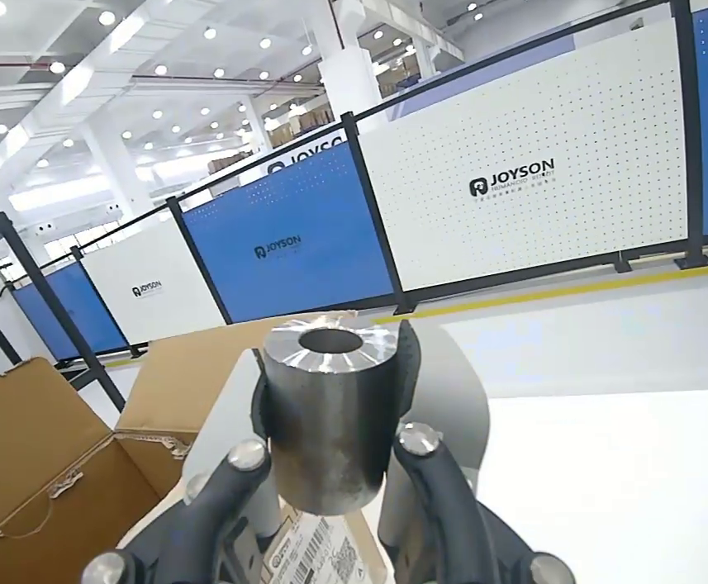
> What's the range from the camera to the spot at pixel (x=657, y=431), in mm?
370
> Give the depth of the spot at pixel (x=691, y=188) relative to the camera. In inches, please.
72.8
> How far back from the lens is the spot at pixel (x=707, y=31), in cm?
161.5
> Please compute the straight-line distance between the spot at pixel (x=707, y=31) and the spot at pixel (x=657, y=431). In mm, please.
2089
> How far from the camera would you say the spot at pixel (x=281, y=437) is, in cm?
10.1
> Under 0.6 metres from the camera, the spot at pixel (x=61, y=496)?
Yes
